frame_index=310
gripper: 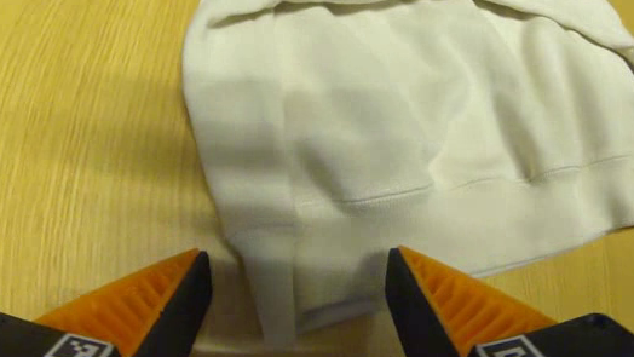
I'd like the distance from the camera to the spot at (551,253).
17.9 cm

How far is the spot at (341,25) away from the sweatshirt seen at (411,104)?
6.1 cm

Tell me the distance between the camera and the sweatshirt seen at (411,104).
18.1 cm

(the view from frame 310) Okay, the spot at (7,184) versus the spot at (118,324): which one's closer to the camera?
The spot at (118,324)

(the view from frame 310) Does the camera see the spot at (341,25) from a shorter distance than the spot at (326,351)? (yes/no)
No

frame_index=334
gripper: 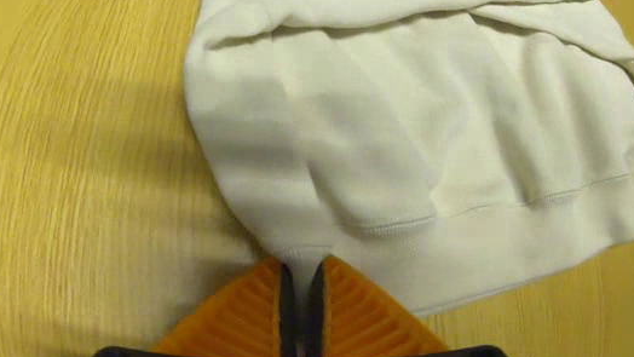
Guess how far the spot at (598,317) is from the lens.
18.0 cm

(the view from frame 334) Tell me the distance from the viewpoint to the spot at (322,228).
15.7 cm

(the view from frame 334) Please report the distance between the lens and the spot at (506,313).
17.0 cm

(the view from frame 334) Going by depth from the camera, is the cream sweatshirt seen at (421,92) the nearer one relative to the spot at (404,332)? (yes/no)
No

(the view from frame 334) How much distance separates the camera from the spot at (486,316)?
16.7 cm

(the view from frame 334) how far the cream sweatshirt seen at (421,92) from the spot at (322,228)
9.8 cm

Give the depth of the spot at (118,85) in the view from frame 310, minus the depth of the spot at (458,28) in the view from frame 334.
-5.3 cm

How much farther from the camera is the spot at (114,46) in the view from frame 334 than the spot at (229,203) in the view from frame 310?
2.3 cm

